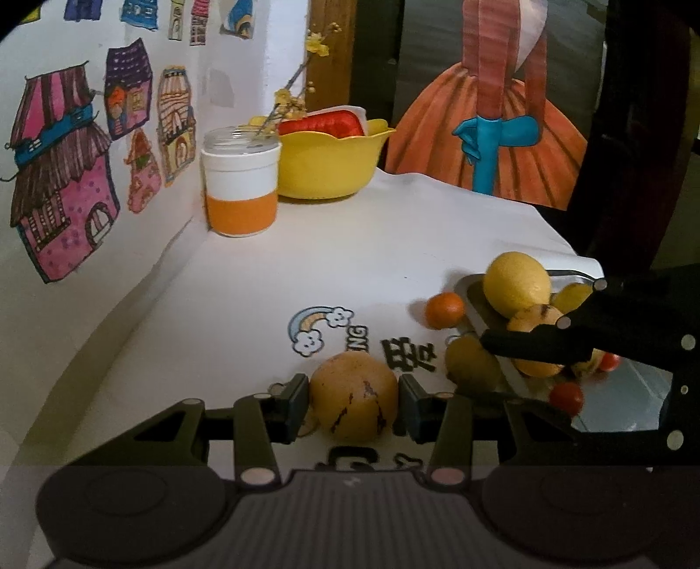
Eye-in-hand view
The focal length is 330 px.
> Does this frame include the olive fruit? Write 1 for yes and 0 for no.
1
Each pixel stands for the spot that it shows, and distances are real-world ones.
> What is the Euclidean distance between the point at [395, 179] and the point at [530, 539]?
approximately 53.2 cm
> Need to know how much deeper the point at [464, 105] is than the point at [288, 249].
approximately 33.0 cm
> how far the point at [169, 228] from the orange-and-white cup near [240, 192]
approximately 8.2 cm
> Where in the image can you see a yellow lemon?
[516, 284]
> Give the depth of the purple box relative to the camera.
I can't answer that: there isn't a purple box in the photo.
